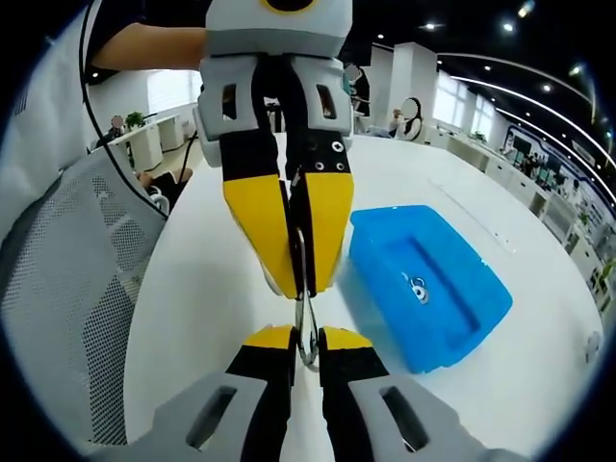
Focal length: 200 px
viewer distance to the point at (230,247) - 23 centimetres
viewer distance to the point at (313,141) - 8 centimetres
viewer distance to the point at (357,280) - 20 centimetres
viewer distance to the point at (413,136) - 185 centimetres
viewer distance to the point at (363,271) - 20 centimetres
